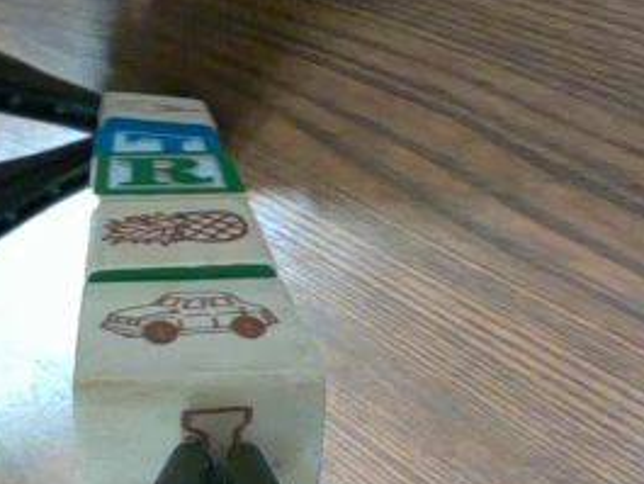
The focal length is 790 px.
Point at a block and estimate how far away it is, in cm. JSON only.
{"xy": [200, 361], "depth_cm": 9.4}
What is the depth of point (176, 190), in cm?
15.6
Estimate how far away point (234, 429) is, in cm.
9.3
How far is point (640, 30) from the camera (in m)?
0.156
